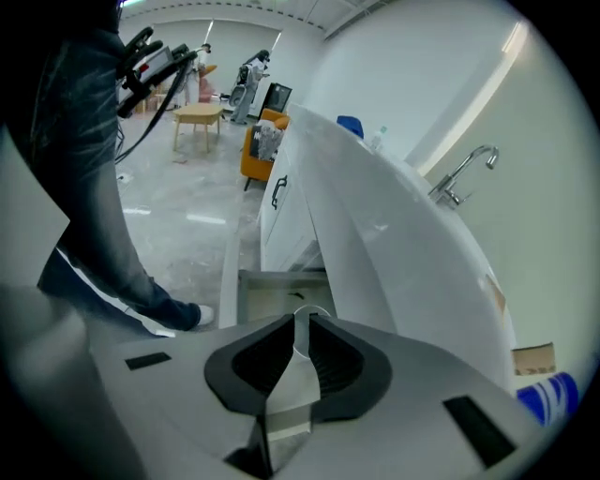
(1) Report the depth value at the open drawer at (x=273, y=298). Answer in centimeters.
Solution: 27.2 centimeters.
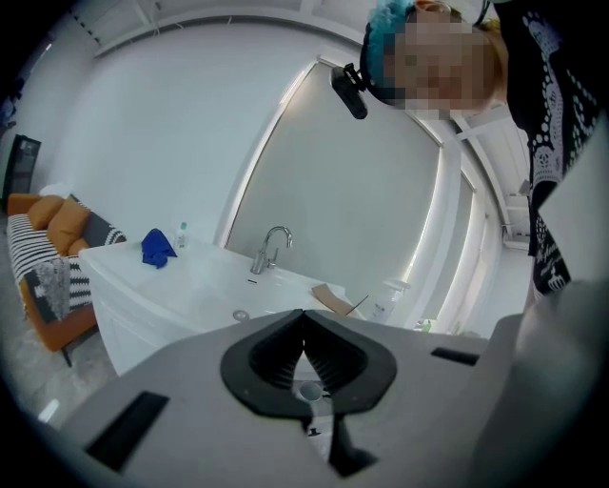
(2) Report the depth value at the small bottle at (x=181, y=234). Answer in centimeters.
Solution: 54.3 centimeters.
